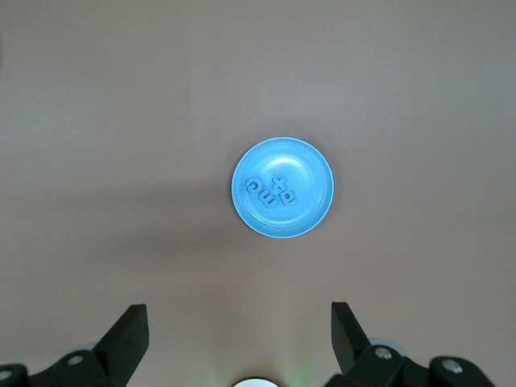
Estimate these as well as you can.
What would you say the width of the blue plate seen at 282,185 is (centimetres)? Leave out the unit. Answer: 19.7
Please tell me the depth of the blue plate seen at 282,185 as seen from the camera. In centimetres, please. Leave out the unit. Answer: 61.9
